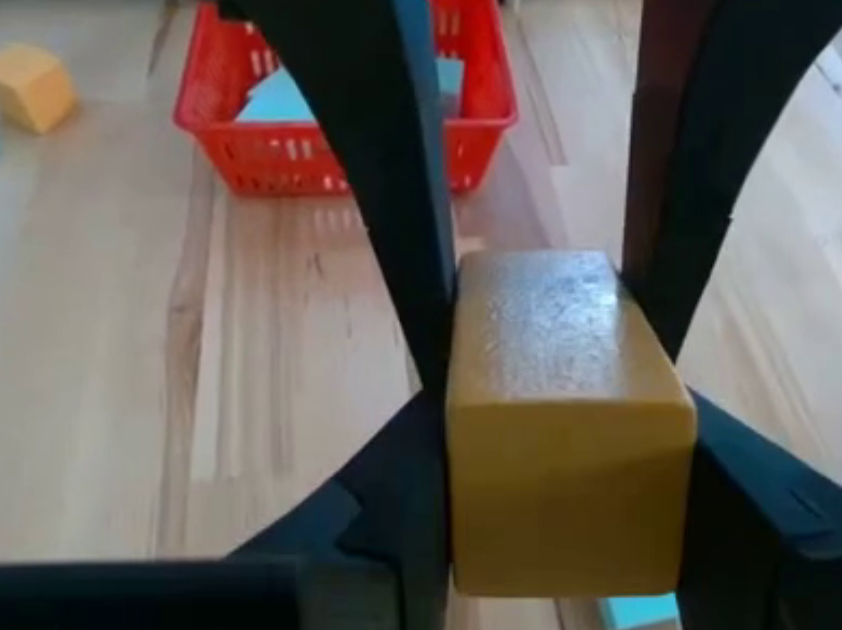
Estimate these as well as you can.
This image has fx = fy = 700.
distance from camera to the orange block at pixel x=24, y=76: 353 mm
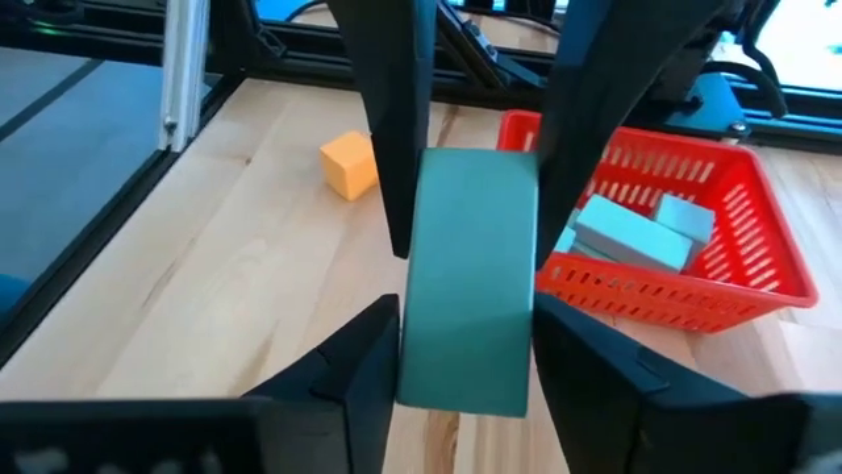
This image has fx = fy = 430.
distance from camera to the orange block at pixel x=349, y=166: 277 mm
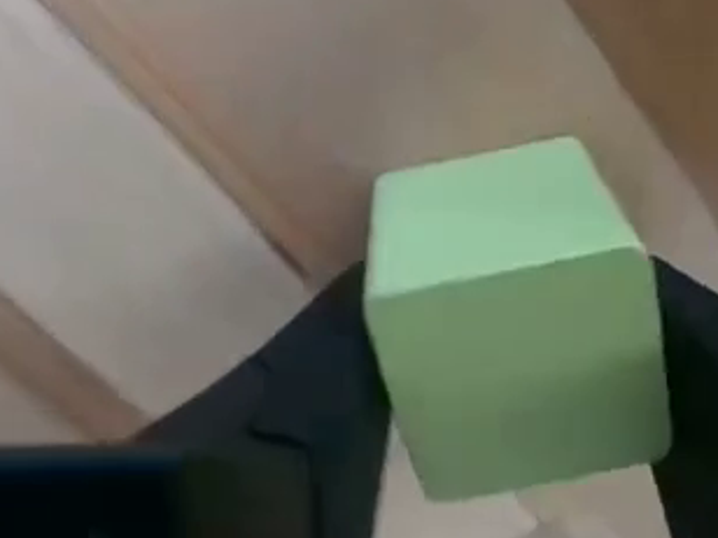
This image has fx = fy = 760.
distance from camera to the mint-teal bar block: 79 mm
